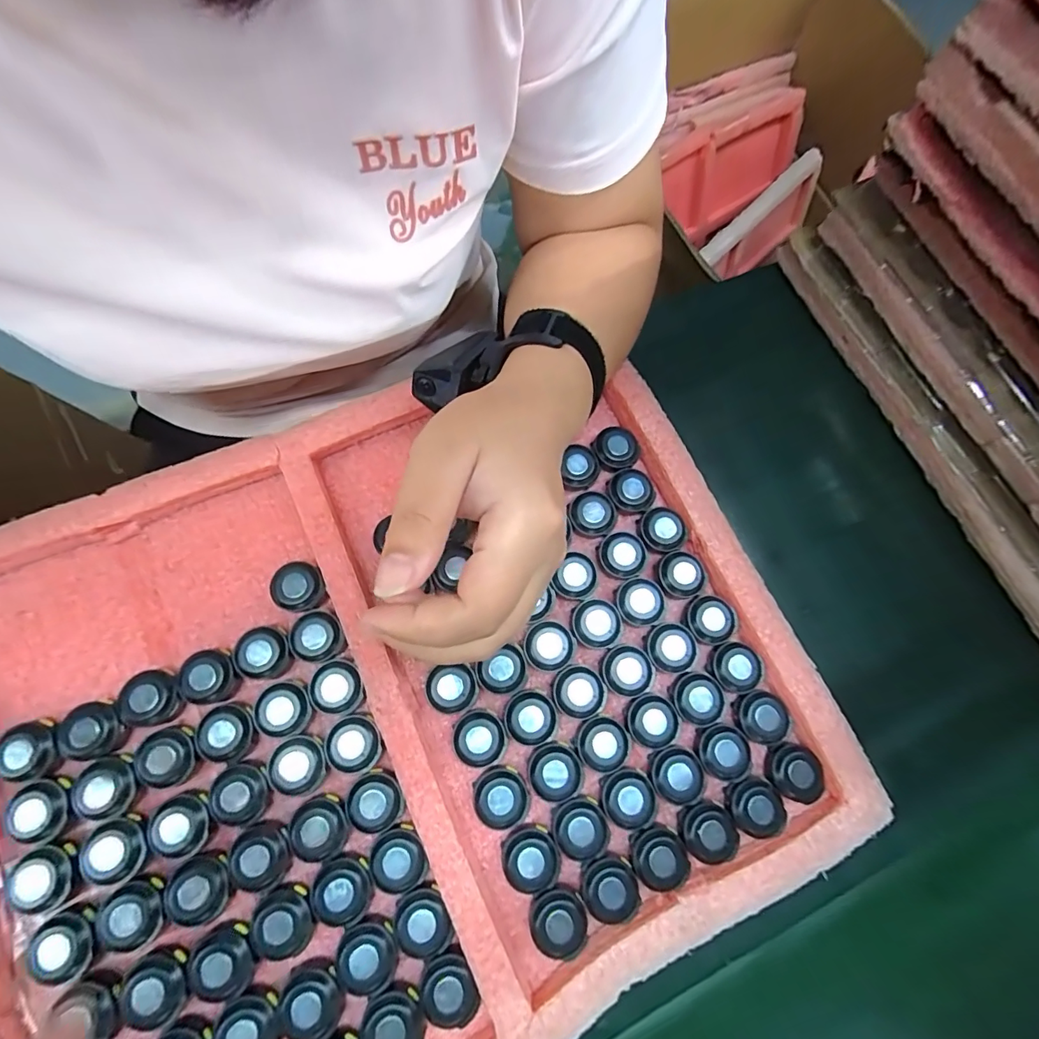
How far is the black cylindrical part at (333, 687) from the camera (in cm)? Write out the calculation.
Edges: (309, 687), (361, 687)
True size ≈ 3.0 cm
Apparent size = 361 - 309 = 52 px
Focal length ≈ 470 px
Depth = focal length · true size / apparent size = 470 · 3.0 / 52 = 27.1 cm
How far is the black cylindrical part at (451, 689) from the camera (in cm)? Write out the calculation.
Edges: (425, 688), (476, 688)
True size ≈ 2.9 cm
Apparent size = 476 - 425 = 51 px
Depth = focal length · true size / apparent size = 470 · 2.9 / 51 = 26.7 cm
